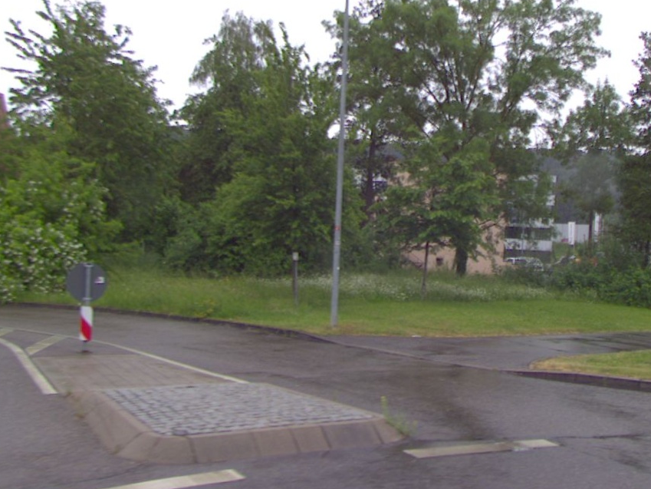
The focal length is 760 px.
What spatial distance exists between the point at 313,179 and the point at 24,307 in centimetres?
813

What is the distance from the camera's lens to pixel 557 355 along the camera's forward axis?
45.1 ft

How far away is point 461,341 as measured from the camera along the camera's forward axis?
15866mm

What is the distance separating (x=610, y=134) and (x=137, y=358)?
3456cm

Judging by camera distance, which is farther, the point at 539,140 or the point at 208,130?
the point at 208,130

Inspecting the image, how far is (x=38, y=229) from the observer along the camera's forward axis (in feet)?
71.7

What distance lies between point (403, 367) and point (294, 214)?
34.9 ft

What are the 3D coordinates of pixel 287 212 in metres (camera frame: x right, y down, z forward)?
(-1.04, -0.89, 22.44)

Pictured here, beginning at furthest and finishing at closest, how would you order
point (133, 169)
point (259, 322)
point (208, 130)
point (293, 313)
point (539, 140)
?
1. point (208, 130)
2. point (539, 140)
3. point (133, 169)
4. point (293, 313)
5. point (259, 322)

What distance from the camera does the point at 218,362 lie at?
1116 cm

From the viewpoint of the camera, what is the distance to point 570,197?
42.5m

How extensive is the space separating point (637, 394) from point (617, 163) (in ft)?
89.0

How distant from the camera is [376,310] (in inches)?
814

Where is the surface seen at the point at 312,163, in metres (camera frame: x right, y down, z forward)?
(-0.34, -2.29, 22.57)

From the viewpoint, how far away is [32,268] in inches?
851

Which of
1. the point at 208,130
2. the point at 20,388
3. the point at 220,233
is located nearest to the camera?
the point at 20,388

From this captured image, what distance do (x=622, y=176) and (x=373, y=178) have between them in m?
18.7

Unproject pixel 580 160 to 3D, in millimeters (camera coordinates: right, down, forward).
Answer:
(13597, -4299, 39720)

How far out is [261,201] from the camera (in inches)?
869

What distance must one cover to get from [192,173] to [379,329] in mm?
26868

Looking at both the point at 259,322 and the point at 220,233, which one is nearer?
the point at 259,322

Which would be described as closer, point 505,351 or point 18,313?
point 505,351

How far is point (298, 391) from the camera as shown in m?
8.00
